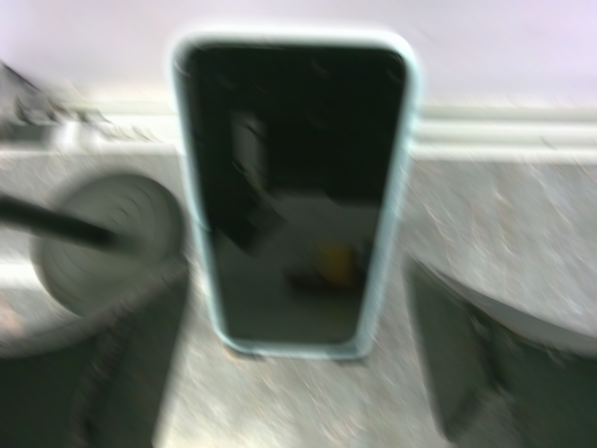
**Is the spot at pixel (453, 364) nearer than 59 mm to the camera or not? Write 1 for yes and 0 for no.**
0

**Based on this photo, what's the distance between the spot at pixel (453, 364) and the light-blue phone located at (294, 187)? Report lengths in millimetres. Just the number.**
75

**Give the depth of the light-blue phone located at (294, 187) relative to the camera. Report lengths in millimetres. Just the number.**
129

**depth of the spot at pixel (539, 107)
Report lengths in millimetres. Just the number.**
339

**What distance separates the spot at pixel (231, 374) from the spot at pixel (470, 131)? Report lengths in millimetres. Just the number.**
274

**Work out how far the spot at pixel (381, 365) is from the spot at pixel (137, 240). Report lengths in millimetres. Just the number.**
196

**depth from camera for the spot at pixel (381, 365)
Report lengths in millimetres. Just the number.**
254

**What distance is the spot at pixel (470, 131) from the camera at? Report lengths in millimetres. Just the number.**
311

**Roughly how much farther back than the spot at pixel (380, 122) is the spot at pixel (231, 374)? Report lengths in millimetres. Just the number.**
144

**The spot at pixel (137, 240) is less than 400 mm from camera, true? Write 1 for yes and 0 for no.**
1

